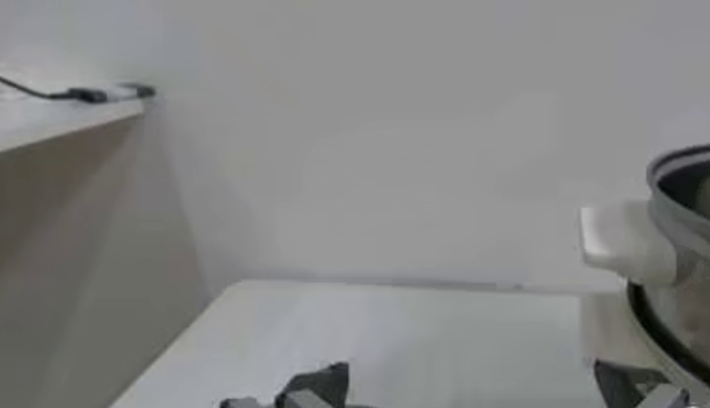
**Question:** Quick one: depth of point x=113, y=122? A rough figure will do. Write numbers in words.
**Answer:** seventy-four centimetres

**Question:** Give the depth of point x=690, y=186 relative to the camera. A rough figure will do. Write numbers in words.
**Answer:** thirty-seven centimetres

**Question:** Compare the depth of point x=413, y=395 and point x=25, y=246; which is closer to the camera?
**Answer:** point x=413, y=395

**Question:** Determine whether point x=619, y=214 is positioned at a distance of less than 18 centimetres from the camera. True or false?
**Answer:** false

